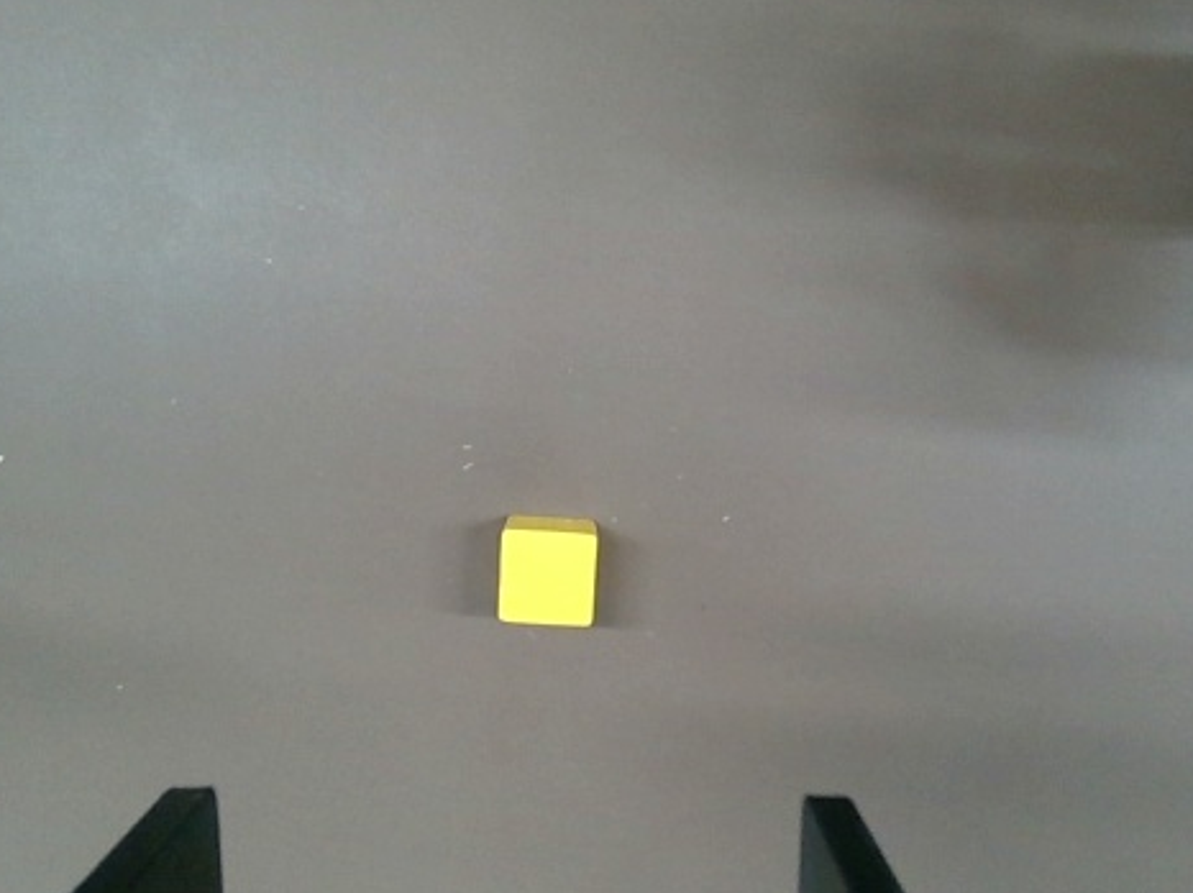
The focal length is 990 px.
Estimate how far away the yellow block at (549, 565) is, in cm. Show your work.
Physical size ≈ 5.6 cm
Opposite edges: (549, 518), (549, 625)
Size in the image = 625 − 518 = 107 px
Distance = focal length × physical size ÷ size in the image = 990 × 5.6 ÷ 107 = 51.8 cm
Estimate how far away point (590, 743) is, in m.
0.576
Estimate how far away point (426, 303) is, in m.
0.549
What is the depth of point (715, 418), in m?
0.555
